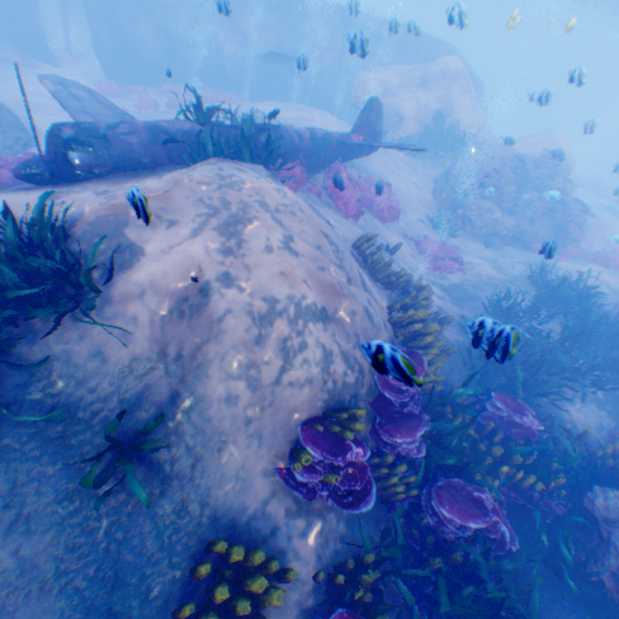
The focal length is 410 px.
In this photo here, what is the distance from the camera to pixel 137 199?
3.10 m

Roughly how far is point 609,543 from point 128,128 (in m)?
11.6

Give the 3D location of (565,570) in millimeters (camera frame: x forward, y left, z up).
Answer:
(6588, -4389, -4479)

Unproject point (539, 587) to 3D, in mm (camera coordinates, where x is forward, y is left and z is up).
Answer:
(6253, -3748, -4534)

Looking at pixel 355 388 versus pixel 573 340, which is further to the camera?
pixel 573 340

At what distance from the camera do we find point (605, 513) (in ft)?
23.0

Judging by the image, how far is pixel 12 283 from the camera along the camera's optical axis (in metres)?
5.10

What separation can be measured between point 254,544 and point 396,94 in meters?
24.2

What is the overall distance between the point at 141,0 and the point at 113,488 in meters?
26.8

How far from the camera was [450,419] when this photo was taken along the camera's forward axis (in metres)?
7.76

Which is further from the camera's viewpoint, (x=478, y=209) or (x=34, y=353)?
(x=478, y=209)

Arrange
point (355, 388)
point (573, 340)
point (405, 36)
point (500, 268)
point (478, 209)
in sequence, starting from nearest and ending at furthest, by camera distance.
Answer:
point (355, 388), point (573, 340), point (500, 268), point (478, 209), point (405, 36)

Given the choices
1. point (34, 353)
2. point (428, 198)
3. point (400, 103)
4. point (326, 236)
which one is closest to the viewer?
point (34, 353)

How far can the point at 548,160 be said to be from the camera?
20863 millimetres

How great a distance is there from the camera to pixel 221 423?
5355mm

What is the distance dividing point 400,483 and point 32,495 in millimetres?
4761

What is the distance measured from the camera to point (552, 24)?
5792 cm

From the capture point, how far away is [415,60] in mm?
28958

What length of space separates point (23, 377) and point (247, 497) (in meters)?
3.12

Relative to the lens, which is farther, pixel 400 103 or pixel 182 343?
pixel 400 103

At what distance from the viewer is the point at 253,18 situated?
82.4ft

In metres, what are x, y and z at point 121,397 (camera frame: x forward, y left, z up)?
(5.25, 2.39, -1.13)

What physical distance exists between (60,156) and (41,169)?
41 cm
